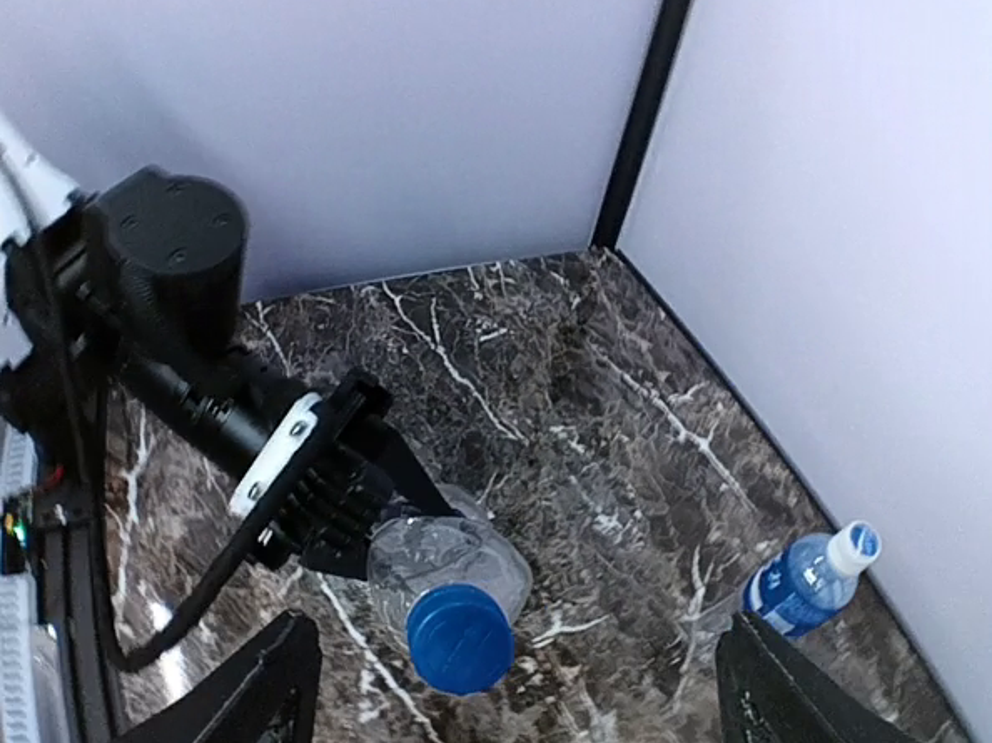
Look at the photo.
With pixel x growing to the right, is the x of the white cap at x=855, y=546 minus the x of the blue cap at x=461, y=646 positive or negative? Answer in JSON.
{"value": "positive"}

Suppose a fan blew on the white cap at x=855, y=546 from the side that faces away from the centre of the picture. Which way would it get pushed, right or left? Answer in JSON.
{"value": "left"}

To push the blue cap at x=461, y=646 away from the bottle at x=807, y=585, should I put my hand on the right or left side of the blue cap at x=461, y=646, as seen from the camera? Answer in JSON.
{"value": "right"}

Is it true that the blue cap at x=461, y=646 is closer to the camera than the bottle at x=807, y=585? Answer in JSON.
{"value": "yes"}

